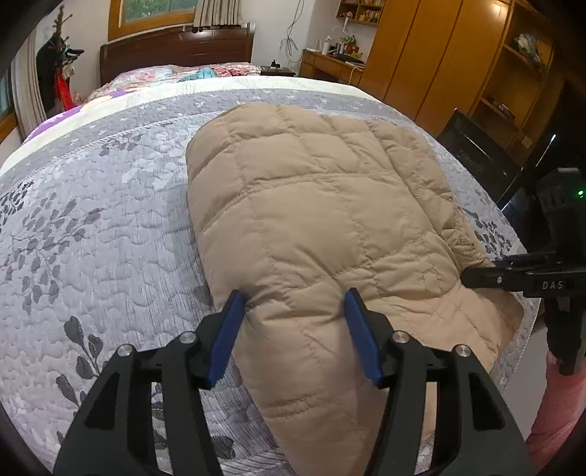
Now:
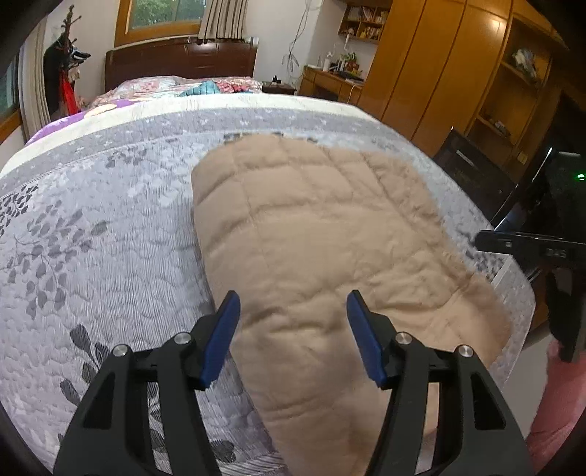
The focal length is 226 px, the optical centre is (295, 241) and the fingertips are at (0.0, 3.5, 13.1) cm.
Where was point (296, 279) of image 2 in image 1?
[295, 260]
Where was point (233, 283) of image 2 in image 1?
[227, 265]
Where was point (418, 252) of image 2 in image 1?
[426, 233]
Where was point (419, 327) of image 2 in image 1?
[426, 312]
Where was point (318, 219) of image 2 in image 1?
[320, 193]
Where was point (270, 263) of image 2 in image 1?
[267, 241]
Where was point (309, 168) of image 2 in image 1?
[310, 137]
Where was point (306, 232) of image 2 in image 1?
[306, 207]
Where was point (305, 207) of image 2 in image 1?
[305, 178]
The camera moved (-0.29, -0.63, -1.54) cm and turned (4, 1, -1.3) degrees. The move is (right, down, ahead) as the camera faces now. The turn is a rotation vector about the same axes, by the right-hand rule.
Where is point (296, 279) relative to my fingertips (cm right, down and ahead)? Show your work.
In image 1: (295, 260)
Lens distortion: small
With the camera's turn undone = (295, 260) rotated by (-4, -1, 1.3) degrees = (290, 276)
Parallax in x = 290 − 296 = -6 px, too small to triangulate
Estimated depth ≈ 13.5 cm
Right of the camera = (x − centre x) × depth / focal length = (296 − 295) × 13.5 / 226 = 0.1 cm
Down from the camera = (y − centre y) × depth / focal length = (279 − 241) × 13.5 / 226 = 2.3 cm
Offset = (right, down, depth) − fingertips = (0.1, 2.3, 13.5) − (0.0, 3.5, 13.1) = (0.1, -1.2, 0.4) cm
Would the fingertips close on that exact spot? maybe
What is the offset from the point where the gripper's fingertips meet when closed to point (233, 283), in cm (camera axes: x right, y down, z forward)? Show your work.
In image 1: (227, 265)
Lens distortion: small
With the camera's turn undone = (227, 265) rotated by (-4, -1, 1.3) degrees = (221, 280)
Parallax in x = 221 − 233 = -12 px
Pixels from centre = 221 − 295 = -74 px
Depth = (focal length × move right − pixels from centre × move ahead) / parallax = (226 × (-0.29) − (-74) × (-1.54)) / (-12) = (-65.54 − 113.96) / (-12) = -179.5 / (-12) = 15.0 cm
Right of the camera ≈ -4.3 cm
Down from the camera ≈ 2.9 cm
Offset = (right, down, depth) − fingertips = (-4.3, 2.9, 15.0) − (0.0, 3.5, 13.1) = (-4.3, -0.6, 1.9) cm
Would the fingertips close on that exact spot? no
